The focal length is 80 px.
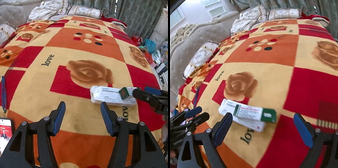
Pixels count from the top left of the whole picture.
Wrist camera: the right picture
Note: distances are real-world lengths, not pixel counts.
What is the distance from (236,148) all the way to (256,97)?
13.3 cm

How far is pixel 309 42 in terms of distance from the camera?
0.792ft

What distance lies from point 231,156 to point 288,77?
9.39 inches

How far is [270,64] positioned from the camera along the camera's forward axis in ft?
0.777

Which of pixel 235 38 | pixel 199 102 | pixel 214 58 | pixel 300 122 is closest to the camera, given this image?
pixel 300 122

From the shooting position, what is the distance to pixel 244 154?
11.7 cm

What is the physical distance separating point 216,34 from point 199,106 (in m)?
1.380

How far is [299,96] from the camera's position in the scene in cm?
14.8

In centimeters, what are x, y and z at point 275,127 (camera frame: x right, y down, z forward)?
(3.9, 8.2, 13.0)

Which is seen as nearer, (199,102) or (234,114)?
(234,114)

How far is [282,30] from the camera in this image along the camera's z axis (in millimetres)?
391

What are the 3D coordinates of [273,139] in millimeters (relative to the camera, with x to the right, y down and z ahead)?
(33, 101, 119)

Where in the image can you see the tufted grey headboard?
(184,49)

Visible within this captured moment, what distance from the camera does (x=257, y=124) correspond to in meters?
0.130

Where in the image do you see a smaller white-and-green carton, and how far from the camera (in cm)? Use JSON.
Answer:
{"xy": [255, 113], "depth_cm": 12.4}

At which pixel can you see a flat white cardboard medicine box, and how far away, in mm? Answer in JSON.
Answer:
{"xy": [251, 124], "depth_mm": 134}

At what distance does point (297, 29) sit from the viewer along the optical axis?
35.1 centimetres

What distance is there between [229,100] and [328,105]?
0.225 m

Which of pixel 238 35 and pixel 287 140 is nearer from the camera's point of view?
pixel 287 140

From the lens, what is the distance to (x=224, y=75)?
0.311 metres
